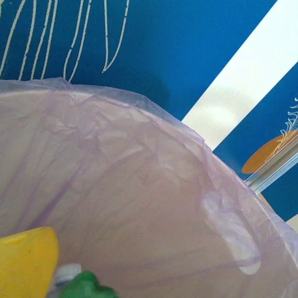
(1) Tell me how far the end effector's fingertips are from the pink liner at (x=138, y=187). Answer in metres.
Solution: 0.187 metres
